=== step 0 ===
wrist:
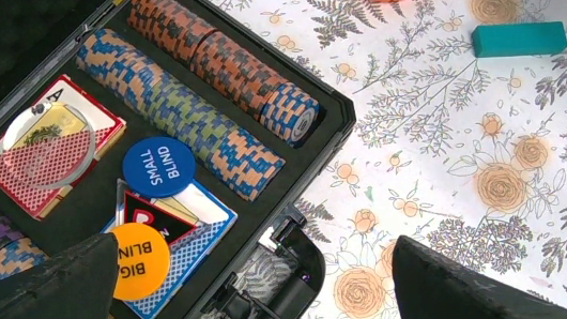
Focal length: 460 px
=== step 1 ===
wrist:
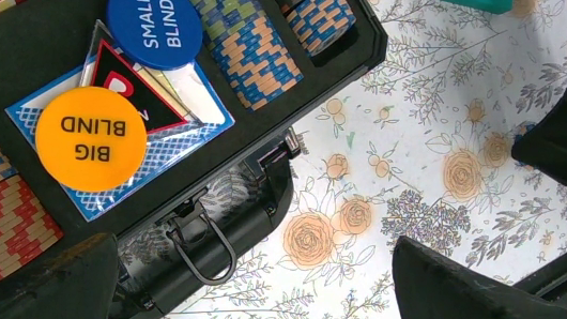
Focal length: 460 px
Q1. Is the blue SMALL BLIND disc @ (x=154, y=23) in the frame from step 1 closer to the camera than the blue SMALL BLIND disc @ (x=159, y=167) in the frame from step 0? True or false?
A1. True.

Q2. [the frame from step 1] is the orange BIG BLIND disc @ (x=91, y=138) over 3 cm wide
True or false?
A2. True.

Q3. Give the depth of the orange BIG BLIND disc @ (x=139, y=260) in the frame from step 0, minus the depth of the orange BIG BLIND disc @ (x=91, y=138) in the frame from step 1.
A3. 7.9 cm.

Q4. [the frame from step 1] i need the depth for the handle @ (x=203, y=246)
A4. Approx. 28.2 cm.

